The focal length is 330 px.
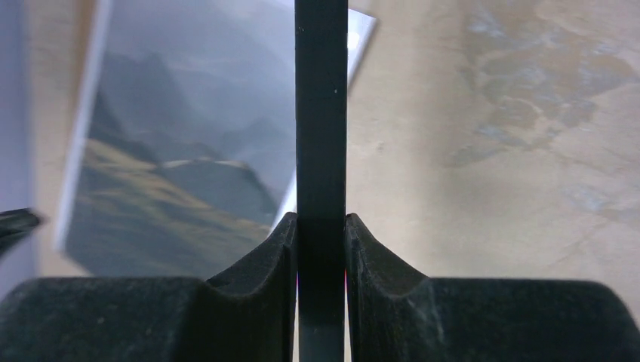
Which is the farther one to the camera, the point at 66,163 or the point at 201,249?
the point at 66,163

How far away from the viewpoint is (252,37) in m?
0.283

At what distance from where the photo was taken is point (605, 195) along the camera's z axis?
0.678 ft

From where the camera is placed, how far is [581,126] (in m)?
0.207

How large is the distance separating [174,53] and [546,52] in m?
0.314

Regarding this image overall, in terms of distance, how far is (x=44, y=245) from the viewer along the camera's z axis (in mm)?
462

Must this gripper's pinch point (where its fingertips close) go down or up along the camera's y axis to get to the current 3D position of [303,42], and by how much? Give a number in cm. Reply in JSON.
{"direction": "up", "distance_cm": 6.8}

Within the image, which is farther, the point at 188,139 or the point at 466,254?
the point at 188,139

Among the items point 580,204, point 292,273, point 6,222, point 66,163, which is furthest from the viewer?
point 66,163

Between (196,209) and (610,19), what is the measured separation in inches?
14.11

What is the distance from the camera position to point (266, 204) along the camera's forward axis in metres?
0.304

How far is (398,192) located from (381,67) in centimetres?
9.7

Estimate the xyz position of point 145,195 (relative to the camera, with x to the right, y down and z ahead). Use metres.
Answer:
(-0.202, 0.010, 0.364)

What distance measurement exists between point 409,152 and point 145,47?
0.943 ft

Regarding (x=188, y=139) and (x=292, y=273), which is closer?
(x=292, y=273)

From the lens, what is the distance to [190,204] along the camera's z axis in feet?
1.116

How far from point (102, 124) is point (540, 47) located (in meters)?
0.432

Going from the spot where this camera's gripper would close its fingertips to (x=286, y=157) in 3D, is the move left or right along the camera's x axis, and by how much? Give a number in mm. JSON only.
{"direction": "left", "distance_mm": 33}

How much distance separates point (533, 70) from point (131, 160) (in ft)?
1.275

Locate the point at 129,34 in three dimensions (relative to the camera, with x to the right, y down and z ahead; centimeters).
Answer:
(-20.6, -16.0, 33.9)

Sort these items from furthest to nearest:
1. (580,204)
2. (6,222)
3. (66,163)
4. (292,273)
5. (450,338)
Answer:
1. (66,163)
2. (580,204)
3. (6,222)
4. (292,273)
5. (450,338)

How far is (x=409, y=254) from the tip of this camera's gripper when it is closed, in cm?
13.6

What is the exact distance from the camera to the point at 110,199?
38.9 centimetres

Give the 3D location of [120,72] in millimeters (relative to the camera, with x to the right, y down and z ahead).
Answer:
(-223, -125, 352)

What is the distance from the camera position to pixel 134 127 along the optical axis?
14.03 inches

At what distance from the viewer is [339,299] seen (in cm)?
13.6

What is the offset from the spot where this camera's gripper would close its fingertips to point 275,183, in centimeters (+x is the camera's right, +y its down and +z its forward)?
(-4.4, -1.8, 14.7)
